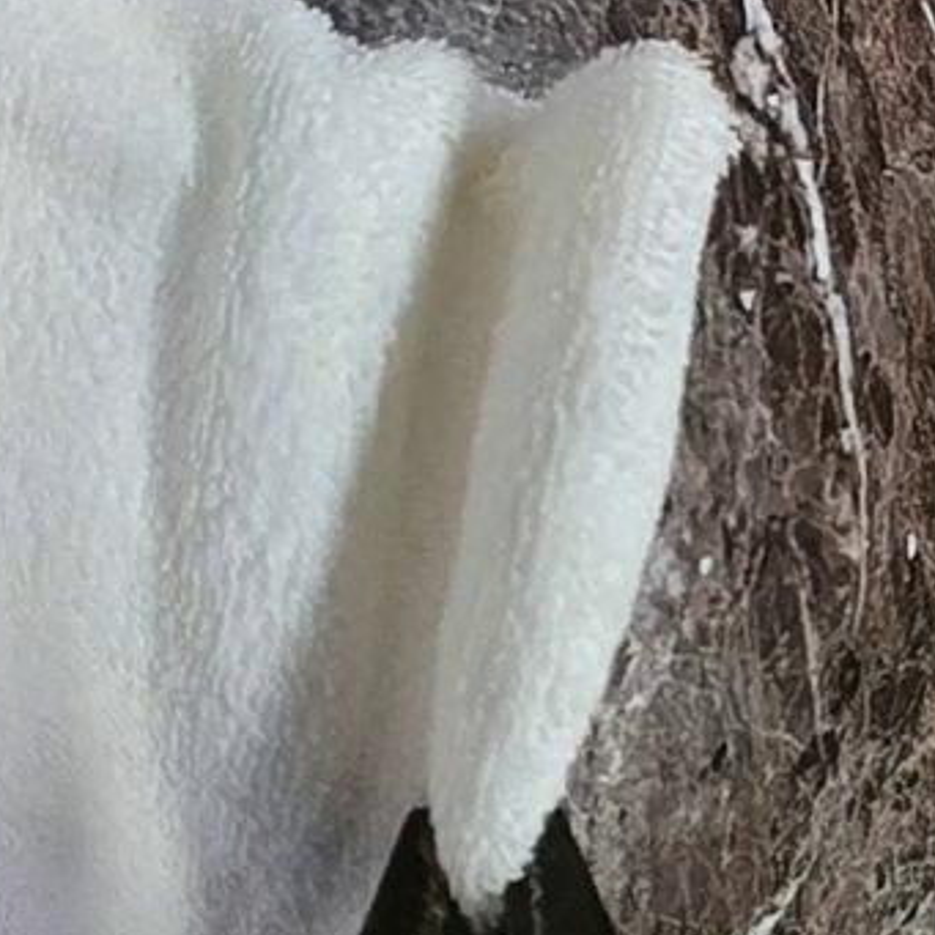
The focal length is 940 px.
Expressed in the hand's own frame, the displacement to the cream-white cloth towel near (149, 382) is 3.8 centimeters to the left, 4.2 centimeters up and 2.8 centimeters forward.
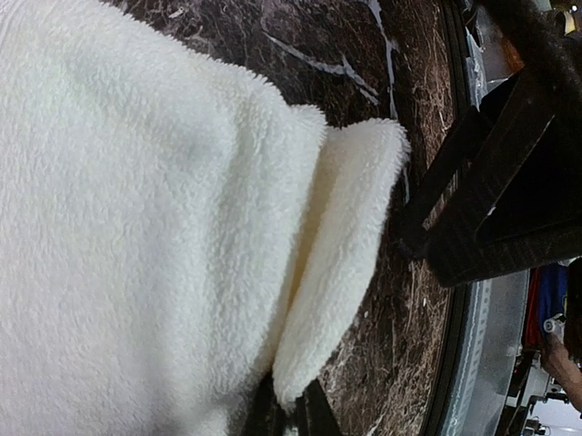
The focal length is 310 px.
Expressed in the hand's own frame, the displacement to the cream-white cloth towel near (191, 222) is 2.7 centimeters to the left, 5.2 centimeters up and 1.2 centimeters forward.
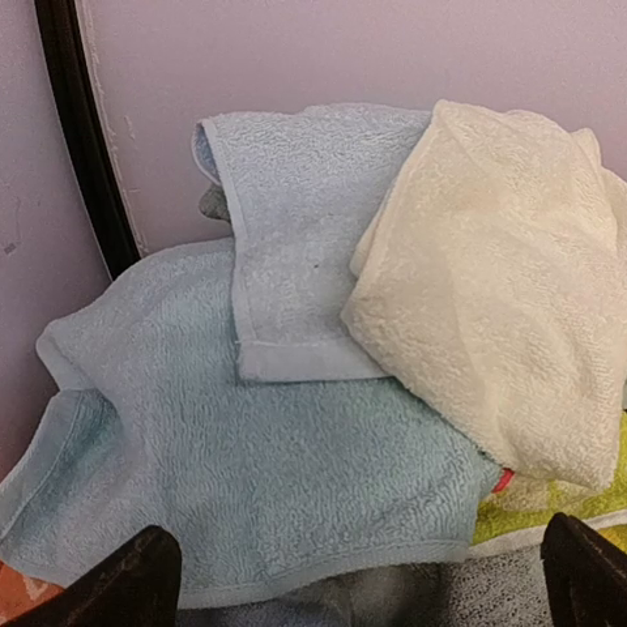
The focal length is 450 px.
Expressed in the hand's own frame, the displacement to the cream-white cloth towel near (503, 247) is 6.1 centimeters to the right, 4.0 centimeters up and 11.5 centimeters forward.
